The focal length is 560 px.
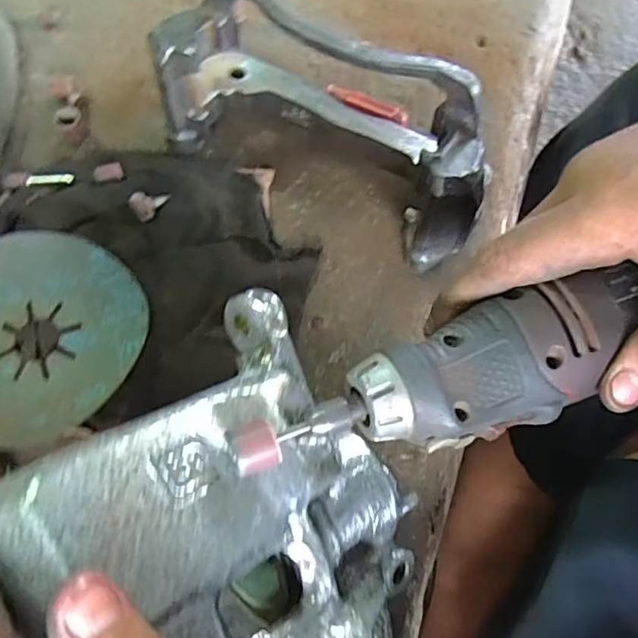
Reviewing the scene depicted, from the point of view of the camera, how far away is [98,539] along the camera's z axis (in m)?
0.142

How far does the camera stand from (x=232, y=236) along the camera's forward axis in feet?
1.039

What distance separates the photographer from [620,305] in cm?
18.2

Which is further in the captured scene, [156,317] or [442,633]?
[442,633]

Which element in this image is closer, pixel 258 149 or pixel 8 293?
pixel 8 293

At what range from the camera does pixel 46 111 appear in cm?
37.3

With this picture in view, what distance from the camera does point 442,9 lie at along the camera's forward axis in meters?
0.392

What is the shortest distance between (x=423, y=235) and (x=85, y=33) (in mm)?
270

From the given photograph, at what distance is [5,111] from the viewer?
0.370 metres

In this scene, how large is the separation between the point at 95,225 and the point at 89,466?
0.204m

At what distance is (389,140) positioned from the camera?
0.333 metres

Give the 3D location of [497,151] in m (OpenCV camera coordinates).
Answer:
(0.110, -0.100, 0.348)

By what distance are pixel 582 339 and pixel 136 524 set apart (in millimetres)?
144

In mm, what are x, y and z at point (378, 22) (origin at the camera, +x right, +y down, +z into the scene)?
(42, -192, 392)

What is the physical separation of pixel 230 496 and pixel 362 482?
0.062m

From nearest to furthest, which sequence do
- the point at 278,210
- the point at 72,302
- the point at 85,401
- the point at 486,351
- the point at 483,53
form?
the point at 486,351, the point at 85,401, the point at 72,302, the point at 278,210, the point at 483,53

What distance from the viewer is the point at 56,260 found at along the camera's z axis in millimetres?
307

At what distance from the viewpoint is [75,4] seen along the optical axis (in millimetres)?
408

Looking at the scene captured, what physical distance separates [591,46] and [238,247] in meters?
0.609

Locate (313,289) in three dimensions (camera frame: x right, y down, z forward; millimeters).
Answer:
(-2, -14, 311)

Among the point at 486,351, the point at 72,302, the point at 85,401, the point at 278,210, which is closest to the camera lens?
the point at 486,351

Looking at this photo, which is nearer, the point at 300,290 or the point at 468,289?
the point at 468,289

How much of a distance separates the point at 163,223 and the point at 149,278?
35mm
